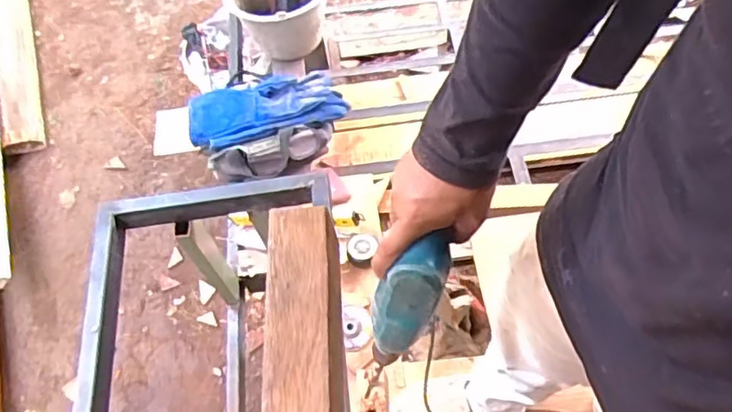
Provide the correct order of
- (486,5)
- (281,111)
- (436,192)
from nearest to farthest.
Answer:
(486,5)
(436,192)
(281,111)

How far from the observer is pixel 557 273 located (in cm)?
53.7

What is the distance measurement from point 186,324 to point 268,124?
0.90m

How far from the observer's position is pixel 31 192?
221.6cm

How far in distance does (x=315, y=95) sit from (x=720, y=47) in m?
1.25

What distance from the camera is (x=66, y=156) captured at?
225.0 centimetres

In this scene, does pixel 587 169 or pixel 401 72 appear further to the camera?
pixel 401 72

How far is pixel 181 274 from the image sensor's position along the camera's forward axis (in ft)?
6.81

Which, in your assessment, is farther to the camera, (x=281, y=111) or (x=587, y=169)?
(x=281, y=111)

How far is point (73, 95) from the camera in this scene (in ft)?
7.72

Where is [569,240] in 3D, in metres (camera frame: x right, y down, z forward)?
(0.184, 0.031, 0.525)

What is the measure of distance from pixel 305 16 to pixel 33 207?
1.39 m

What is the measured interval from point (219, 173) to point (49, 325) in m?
1.01

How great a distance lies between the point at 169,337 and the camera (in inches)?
76.68

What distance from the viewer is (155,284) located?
2045 millimetres

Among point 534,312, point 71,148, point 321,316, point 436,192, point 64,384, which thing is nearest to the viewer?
point 321,316

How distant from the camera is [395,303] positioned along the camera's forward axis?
52.1cm

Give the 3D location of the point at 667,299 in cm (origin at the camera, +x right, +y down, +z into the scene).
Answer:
(15.8, 4.9, 30.5)

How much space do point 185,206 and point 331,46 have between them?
155.1cm

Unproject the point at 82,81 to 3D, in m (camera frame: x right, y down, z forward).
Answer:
(-1.161, -0.512, 2.389)

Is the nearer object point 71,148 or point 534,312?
point 534,312

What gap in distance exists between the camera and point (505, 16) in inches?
16.65

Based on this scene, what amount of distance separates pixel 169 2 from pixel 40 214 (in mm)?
1114
